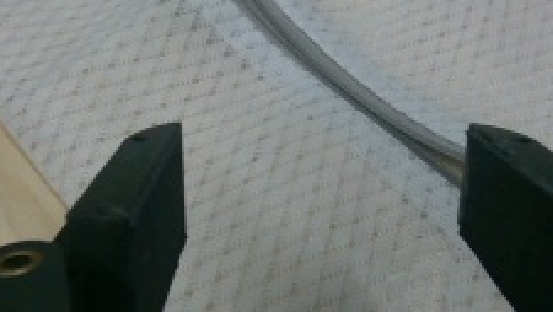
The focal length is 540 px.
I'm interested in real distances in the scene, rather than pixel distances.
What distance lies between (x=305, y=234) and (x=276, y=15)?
0.077 metres

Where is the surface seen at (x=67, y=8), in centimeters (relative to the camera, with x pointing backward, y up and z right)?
(-18.0, 5.1, -7.2)

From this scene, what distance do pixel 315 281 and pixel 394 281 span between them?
2.0 cm

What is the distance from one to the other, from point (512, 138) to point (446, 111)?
71mm

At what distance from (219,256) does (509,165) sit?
3.19 inches

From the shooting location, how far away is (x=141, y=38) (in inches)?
6.86

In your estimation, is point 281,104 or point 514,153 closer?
point 514,153

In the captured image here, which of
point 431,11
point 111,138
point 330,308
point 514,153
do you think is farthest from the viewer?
point 431,11

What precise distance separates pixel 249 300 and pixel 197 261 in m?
0.017

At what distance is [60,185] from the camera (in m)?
0.150

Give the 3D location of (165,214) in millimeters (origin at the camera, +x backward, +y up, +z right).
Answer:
(-81, -9, -17)

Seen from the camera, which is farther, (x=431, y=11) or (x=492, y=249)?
(x=431, y=11)

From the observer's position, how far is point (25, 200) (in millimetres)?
149

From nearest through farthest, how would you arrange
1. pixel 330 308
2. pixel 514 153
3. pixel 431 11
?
pixel 514 153, pixel 330 308, pixel 431 11

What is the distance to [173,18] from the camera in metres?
0.178

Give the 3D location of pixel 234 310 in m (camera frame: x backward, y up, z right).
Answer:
(-0.135, -0.038, -0.010)

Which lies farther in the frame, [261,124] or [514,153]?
[261,124]

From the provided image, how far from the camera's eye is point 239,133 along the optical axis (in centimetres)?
15.9

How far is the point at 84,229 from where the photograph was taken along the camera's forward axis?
6.3 cm

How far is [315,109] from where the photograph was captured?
16.2 cm

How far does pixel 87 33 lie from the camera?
0.175 meters

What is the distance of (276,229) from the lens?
0.476 ft

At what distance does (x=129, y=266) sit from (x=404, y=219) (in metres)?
0.097
